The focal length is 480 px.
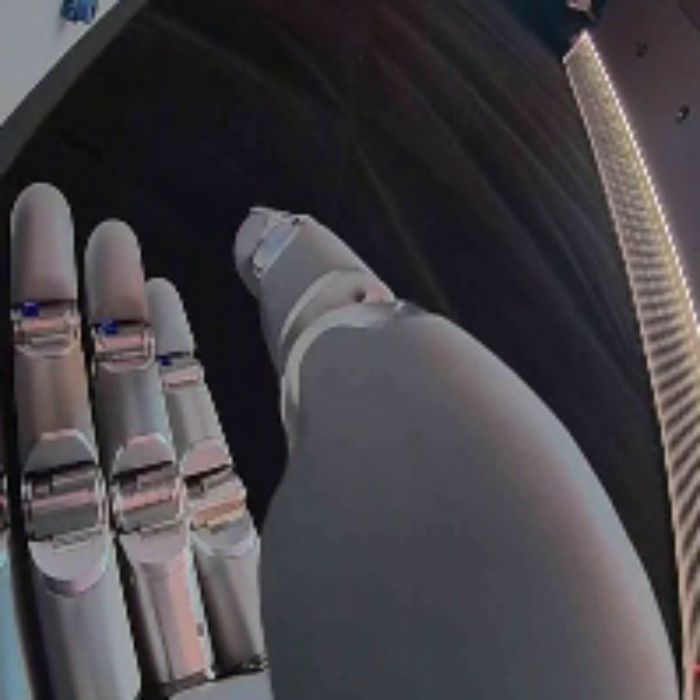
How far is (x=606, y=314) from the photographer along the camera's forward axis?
1701mm

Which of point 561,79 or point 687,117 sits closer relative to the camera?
point 687,117

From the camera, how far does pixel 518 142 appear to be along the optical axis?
173.1 centimetres

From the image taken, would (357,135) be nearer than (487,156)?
Yes

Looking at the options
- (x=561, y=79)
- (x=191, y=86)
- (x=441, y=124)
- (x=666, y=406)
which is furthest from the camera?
(x=561, y=79)

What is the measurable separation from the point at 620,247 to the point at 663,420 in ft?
2.66

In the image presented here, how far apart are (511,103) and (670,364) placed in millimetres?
1105

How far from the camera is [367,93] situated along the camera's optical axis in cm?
114.4

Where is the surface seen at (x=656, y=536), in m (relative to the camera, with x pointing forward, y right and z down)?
(1.393, 1.063, 0.489)

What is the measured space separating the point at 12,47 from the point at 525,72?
2.58m

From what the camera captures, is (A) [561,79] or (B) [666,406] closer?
(B) [666,406]

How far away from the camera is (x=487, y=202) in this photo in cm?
133.4

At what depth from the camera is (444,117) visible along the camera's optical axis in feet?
4.52

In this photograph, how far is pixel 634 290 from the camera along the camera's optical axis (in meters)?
2.06

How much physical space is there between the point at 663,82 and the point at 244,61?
240.8 cm

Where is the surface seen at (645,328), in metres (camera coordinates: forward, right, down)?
(1.944, 1.352, -0.094)

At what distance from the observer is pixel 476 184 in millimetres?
1332

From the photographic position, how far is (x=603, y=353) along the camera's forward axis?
154.5 centimetres

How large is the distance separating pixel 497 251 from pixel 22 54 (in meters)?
1.19

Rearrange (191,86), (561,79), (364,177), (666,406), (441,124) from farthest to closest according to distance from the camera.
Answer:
(561,79)
(666,406)
(441,124)
(364,177)
(191,86)

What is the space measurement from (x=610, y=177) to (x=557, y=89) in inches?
23.81

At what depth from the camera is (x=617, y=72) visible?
2.53 m

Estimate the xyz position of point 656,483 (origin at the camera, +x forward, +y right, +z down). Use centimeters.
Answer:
(152.3, 113.7, 37.2)
